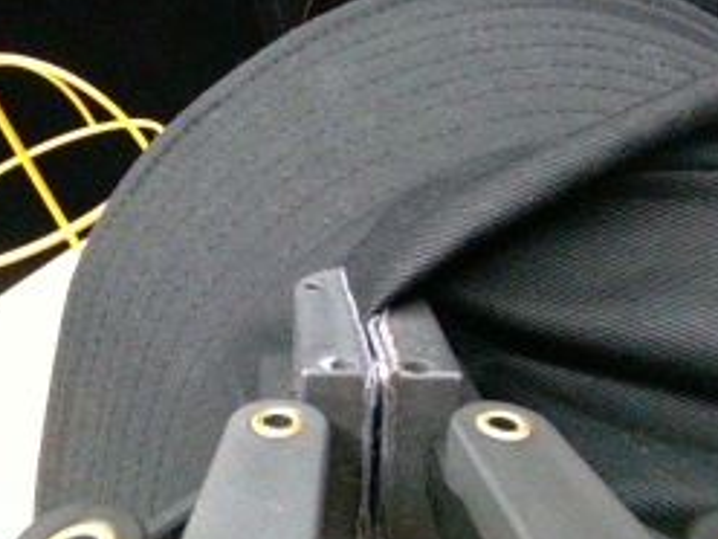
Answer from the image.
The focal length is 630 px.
Please identify which of the surface at (348, 282) and the brim seen at (429, 143) is nearest the camera. Answer in a sentence.
=> Checking the surface at (348, 282) against the brim seen at (429, 143), the one with less depth is the surface at (348, 282).
Between the surface at (18, 13) and the surface at (308, 256), what's closest to the camera? Answer in a sentence.
=> Between the surface at (18, 13) and the surface at (308, 256), the one closer to the camera is the surface at (308, 256).
Report the depth value at the surface at (337, 218). Answer in a sentence.
=> From the lens, the surface at (337, 218) is about 134 millimeters away.
Estimate the camera's range to the surface at (27, 224). Answer in a sentence.
=> The surface at (27, 224) appears at a camera distance of 1229 millimeters.
Depth of the surface at (36, 56) from the viewer? Answer in a sentence.
=> The z-distance from the camera to the surface at (36, 56) is 1158 millimeters.
how far between the brim seen at (429, 143) and the surface at (36, 56)
Answer in a sentence.
=> The actual distance between the brim seen at (429, 143) and the surface at (36, 56) is close to 1266 millimeters.
Compute the depth of the surface at (250, 53) in camera coordinates. Answer in a sentence.
=> The surface at (250, 53) sits 1556 millimeters from the camera.
